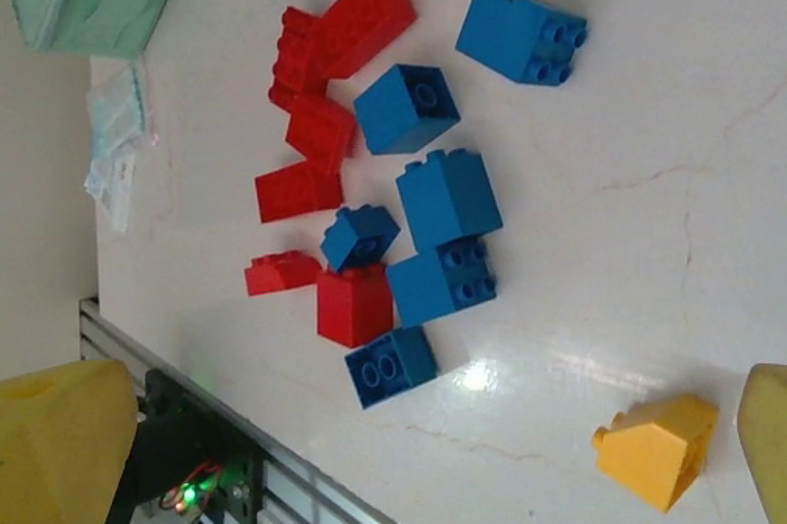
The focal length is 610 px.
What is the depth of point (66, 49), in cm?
52.4
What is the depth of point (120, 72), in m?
0.604
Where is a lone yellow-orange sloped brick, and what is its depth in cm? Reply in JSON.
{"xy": [655, 451], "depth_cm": 21.6}
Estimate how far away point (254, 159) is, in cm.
45.0
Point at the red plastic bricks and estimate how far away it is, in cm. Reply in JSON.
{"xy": [323, 134], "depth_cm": 35.6}
